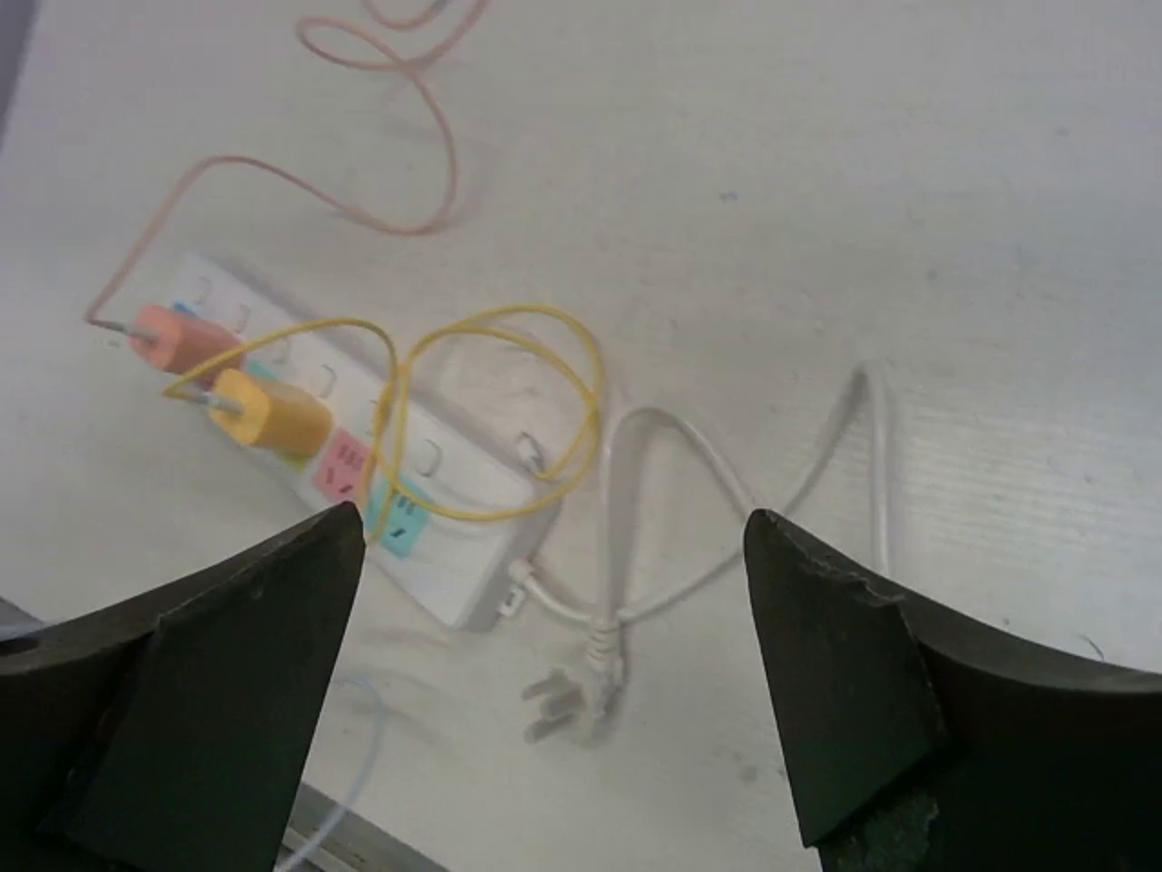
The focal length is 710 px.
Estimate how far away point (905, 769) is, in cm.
7.7
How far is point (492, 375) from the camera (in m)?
0.37
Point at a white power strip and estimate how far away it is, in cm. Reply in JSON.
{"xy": [445, 562], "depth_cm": 33.6}
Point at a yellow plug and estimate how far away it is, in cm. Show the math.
Position in the image: (264, 413)
Opposite edges: (217, 401), (329, 431)
Size in pixels = √((329 - 217)² + (431 - 401)²) = 116 px
Actual size ≈ 5.5 cm
Distance from the camera = focal length · actual size / size in pixels = 710 · 5.5 / 116 = 33.7 cm
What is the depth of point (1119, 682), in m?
0.06
